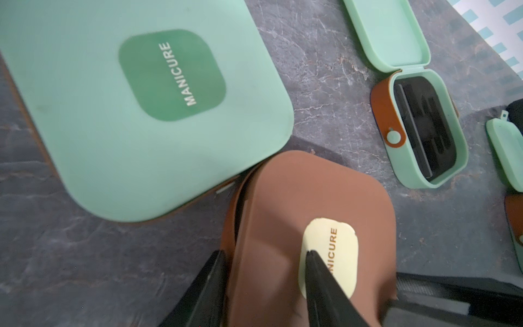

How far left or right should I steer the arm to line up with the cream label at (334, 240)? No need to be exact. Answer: 40 millimeters to the right
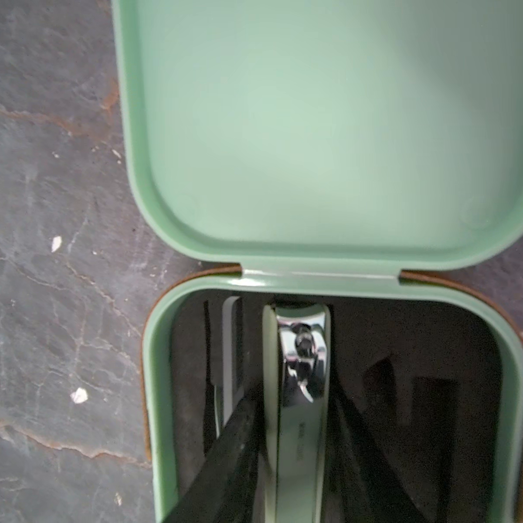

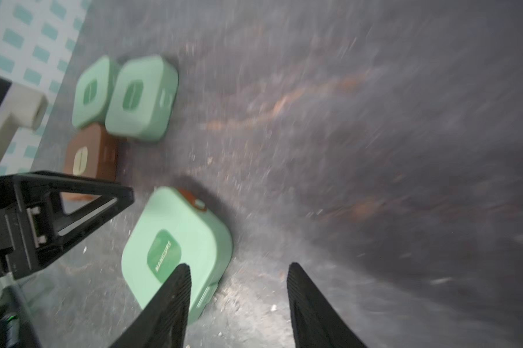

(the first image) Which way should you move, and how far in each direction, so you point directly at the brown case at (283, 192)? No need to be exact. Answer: 10 millimeters to the right, 29 millimeters up
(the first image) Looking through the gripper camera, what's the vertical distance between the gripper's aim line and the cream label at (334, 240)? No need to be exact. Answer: 3 millimeters up
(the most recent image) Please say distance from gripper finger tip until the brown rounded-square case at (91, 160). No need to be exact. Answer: 305 millimeters
